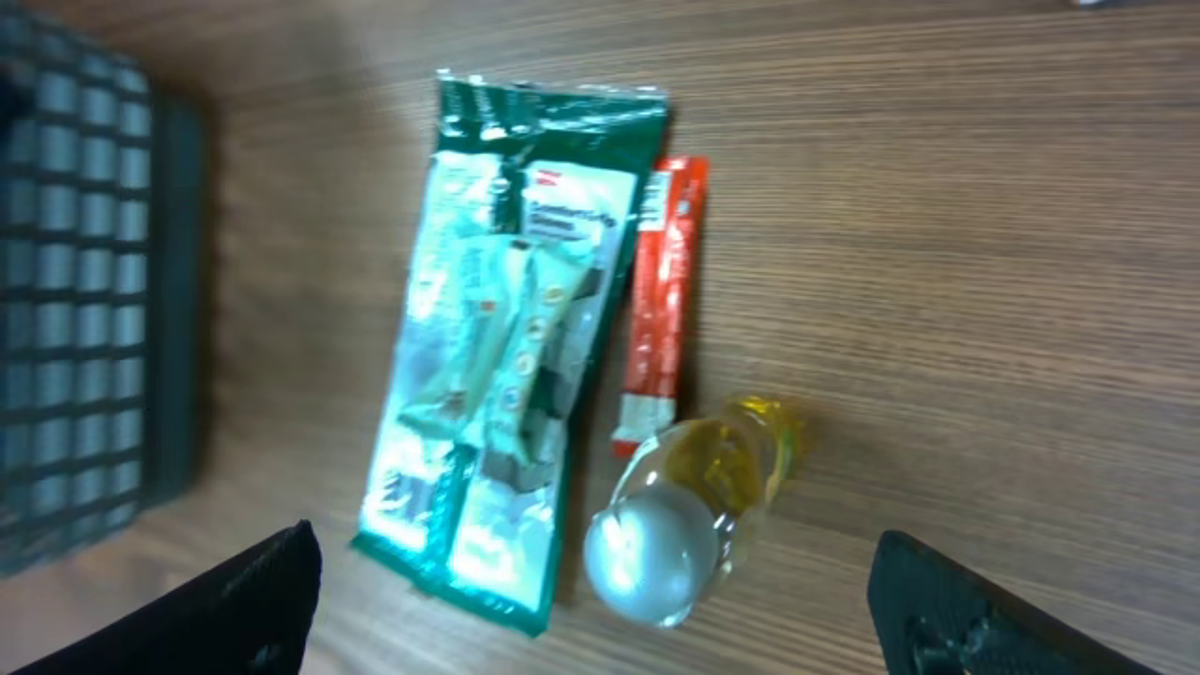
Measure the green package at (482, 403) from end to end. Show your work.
Actual size ≈ 29.6 cm
Edge pixels: (438, 595), (554, 91)
Size in the image = sqrt((554 - 438)^2 + (595 - 91)^2) = 517 px
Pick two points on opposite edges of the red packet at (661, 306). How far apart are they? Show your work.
Actual size ≈ 2.7 cm
Edge pixels: (632, 303), (684, 310)
Size in the image = sqrt((684 - 632)^2 + (310 - 303)^2) = 52 px
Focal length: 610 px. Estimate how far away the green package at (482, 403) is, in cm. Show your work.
Distance = focal length * actual size / size in the image = 610 * 29.6 / 517 = 34.9 cm
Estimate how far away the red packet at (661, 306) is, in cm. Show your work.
Distance = focal length * actual size / size in the image = 610 * 2.7 / 52 = 31.7 cm
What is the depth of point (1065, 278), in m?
0.25
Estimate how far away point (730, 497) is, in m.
0.18
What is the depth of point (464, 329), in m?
0.32
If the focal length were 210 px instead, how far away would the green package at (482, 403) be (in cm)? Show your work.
Distance = focal length * actual size / size in the image = 210 * 29.6 / 517 = 12.0 cm
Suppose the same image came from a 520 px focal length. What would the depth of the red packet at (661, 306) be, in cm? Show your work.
Distance = focal length * actual size / size in the image = 520 * 2.7 / 52 = 27.0 cm
